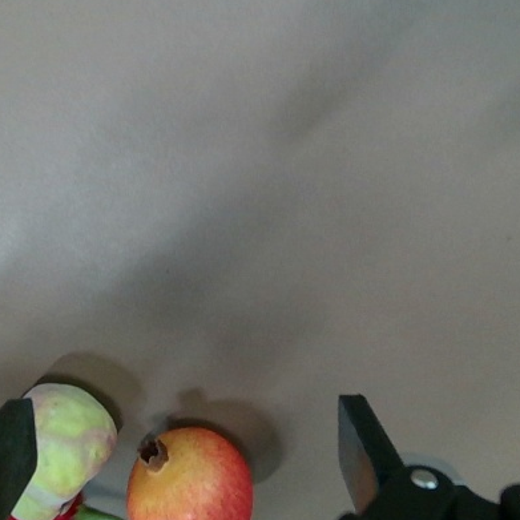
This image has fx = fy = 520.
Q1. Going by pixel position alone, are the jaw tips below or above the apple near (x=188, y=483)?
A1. above

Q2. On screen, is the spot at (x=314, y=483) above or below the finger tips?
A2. below

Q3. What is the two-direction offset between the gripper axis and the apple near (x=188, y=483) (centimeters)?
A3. left: 0.7cm / down: 10.2cm

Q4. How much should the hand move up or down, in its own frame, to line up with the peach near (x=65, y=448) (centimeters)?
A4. down: 8.5cm

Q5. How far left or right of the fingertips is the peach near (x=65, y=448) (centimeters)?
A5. left: 7.6cm

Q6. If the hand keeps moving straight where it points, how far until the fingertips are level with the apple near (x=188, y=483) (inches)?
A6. about 4.4in

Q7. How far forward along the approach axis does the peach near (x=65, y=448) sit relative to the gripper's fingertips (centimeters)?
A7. about 11.7cm

